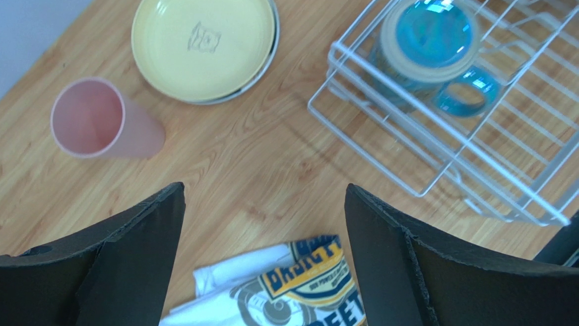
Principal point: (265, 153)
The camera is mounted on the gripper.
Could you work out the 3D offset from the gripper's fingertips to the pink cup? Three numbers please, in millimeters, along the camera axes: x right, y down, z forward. (-211, -54, 264)
